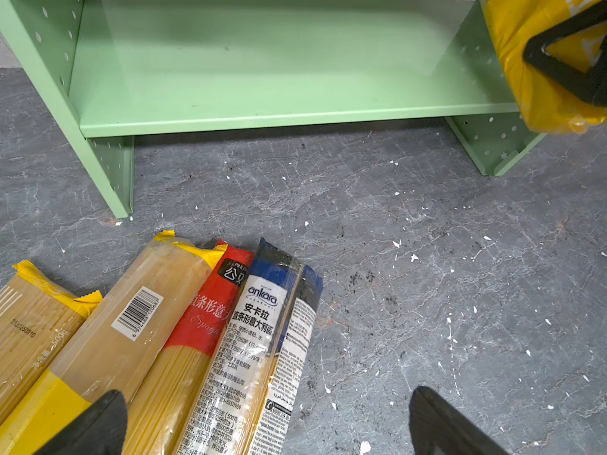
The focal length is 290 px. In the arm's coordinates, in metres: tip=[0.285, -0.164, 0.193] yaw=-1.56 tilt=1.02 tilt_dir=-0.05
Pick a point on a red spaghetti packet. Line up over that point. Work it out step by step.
Red spaghetti packet: pixel (201, 325)
Going straight down, the gripper lands at: (248, 425)
Error right in the picture: about -0.042 m
Error up in the picture: about 0.070 m
Picture right, in the arm's axes = (cos(yaw), sin(yaw)) = (cos(-1.56), sin(-1.56)) = (0.011, -1.000)
Picture up, in the arm's axes = (-sin(yaw), cos(yaw)) = (1.000, 0.011)
Move = error right * picture right + error up * picture up = -0.042 * (0.011, -1.000) + 0.070 * (1.000, 0.011) = (0.070, 0.043) m
New position = tip + move = (0.285, -0.164) + (0.070, 0.043) = (0.355, -0.121) m
Length of the move = sqrt(0.070^2 + 0.043^2) = 0.082 m
Lined up already (within 0.02 m)? 0.082 >= 0.02, so no
